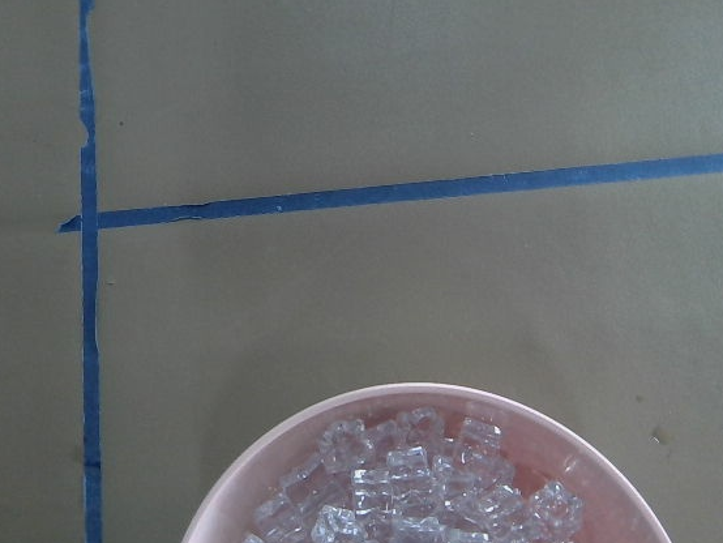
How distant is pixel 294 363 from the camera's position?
1.116 ft

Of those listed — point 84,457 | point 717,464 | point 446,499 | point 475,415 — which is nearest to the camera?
point 475,415

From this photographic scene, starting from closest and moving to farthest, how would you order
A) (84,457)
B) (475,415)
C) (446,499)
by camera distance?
(475,415) → (446,499) → (84,457)

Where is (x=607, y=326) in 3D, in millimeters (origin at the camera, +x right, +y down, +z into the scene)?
(133, 30, 330)

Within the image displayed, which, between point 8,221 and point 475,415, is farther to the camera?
point 8,221

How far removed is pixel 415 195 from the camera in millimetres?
343

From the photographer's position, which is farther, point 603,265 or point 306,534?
point 603,265

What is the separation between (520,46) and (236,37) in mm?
167

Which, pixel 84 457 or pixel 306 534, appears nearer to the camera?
pixel 306 534

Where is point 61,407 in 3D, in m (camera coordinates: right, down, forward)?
(-0.173, 0.079, 0.347)

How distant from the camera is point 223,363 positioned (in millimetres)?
343

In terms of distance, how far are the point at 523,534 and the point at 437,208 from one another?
17.0 cm

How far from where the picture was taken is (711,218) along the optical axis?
33.1cm

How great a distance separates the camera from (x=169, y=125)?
0.356m

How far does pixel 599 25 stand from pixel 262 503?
12.43 inches

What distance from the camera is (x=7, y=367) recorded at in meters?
0.351

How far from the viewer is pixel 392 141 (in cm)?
34.7

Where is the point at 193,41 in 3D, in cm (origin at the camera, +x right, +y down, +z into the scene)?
(-10.2, -14.0, 36.0)

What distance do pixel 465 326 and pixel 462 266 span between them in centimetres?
3.3

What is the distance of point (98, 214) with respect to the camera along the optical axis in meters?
0.355

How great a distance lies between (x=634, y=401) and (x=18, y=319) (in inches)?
13.83

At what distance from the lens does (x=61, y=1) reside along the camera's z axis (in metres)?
0.368

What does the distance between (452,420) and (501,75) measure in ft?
0.650
